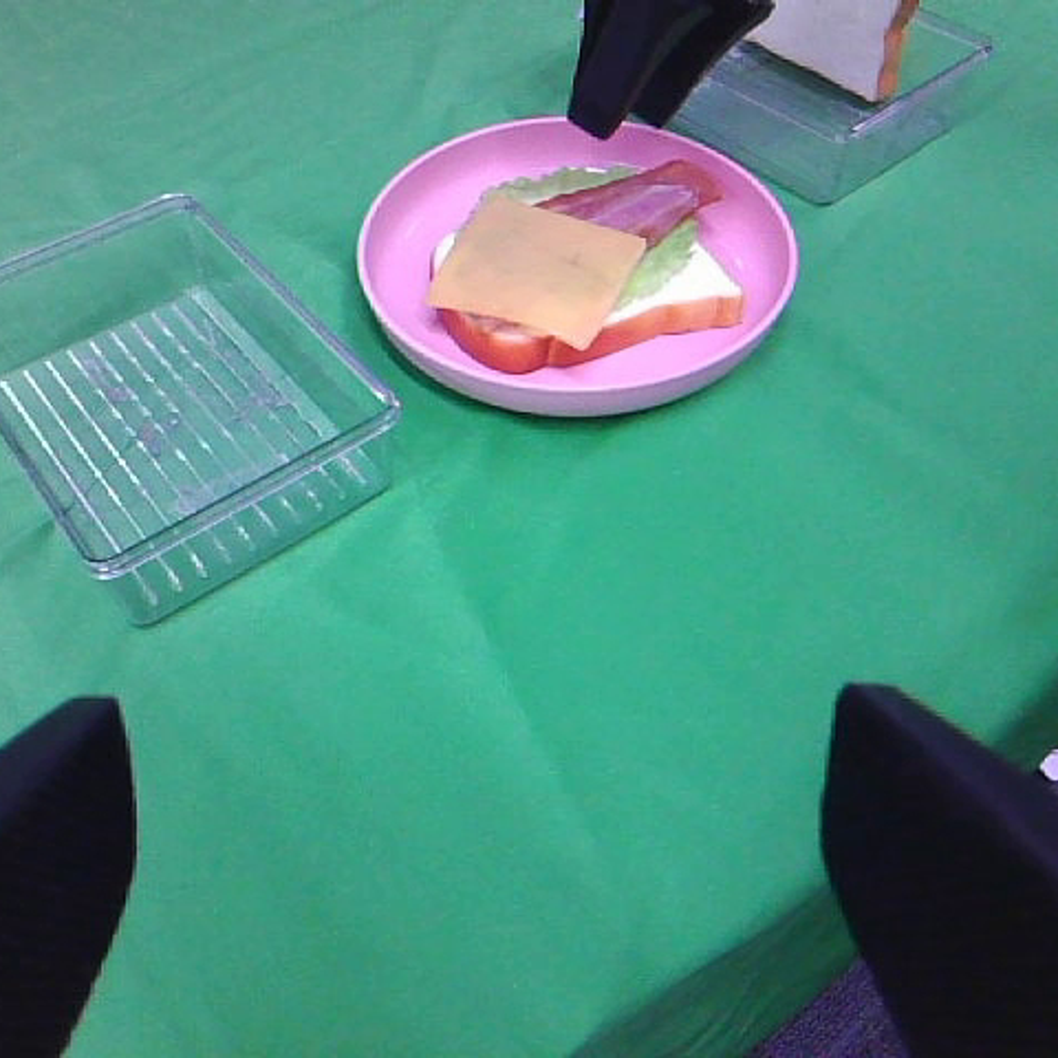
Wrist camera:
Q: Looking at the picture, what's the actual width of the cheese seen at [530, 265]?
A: Approx. 3.4 inches.
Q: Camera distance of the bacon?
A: Approx. 21.4 inches.
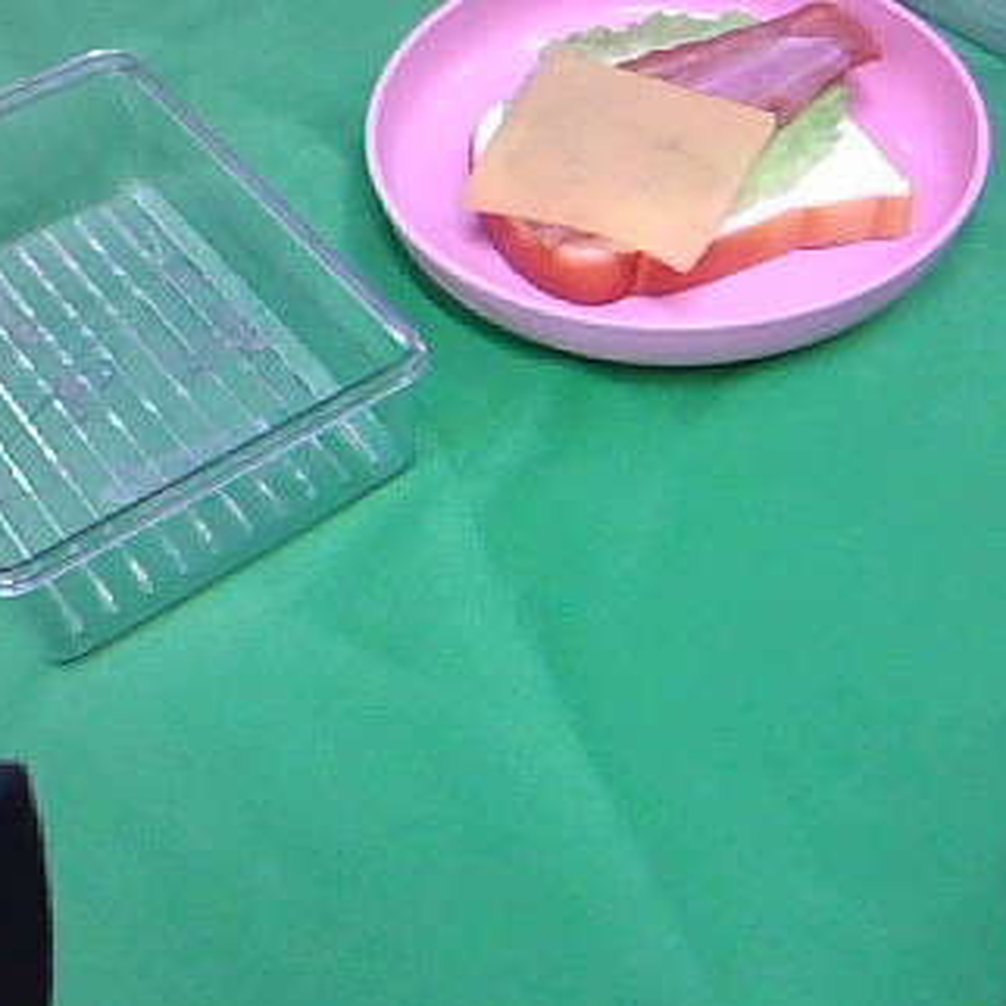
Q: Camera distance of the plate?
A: Approx. 22.6 inches.
